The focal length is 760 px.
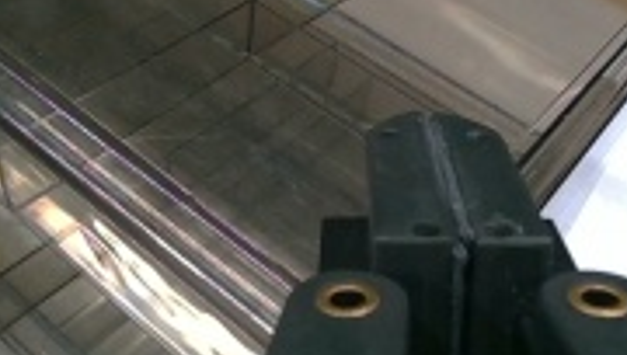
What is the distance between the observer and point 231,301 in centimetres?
8.7

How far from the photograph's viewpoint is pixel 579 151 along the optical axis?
12.5 cm

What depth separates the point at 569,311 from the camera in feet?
0.221

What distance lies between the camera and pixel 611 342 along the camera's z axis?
2.49 inches

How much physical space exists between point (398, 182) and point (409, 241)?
12 mm

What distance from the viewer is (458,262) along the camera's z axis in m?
0.077

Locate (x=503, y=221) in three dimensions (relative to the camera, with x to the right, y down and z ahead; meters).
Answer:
(0.020, 0.005, 0.079)

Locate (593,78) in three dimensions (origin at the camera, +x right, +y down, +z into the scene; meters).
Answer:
(0.058, -0.021, 0.153)

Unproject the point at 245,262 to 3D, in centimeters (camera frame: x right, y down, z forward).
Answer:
(-0.8, 1.0, 8.8)

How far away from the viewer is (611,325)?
0.065 m

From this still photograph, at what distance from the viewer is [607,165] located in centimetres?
27.7

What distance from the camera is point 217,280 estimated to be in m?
0.088

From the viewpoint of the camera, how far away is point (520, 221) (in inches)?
3.09
